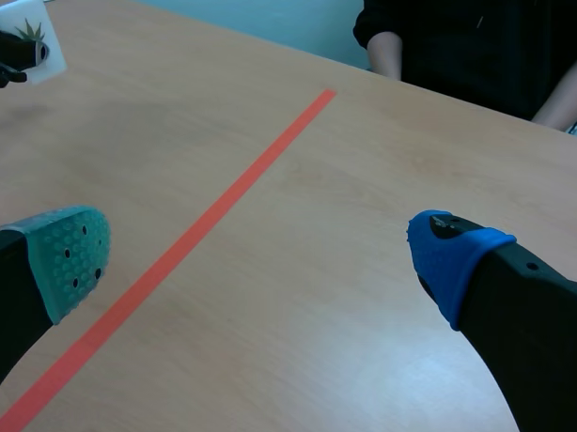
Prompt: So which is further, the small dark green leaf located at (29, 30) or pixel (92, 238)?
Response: small dark green leaf located at (29, 30)

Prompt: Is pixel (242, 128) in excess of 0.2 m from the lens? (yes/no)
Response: Yes

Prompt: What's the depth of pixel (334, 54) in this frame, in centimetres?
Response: 105.8

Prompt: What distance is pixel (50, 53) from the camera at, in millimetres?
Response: 442

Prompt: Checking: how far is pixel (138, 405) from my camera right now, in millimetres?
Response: 285

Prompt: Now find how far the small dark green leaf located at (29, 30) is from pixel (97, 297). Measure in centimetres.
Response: 31.8

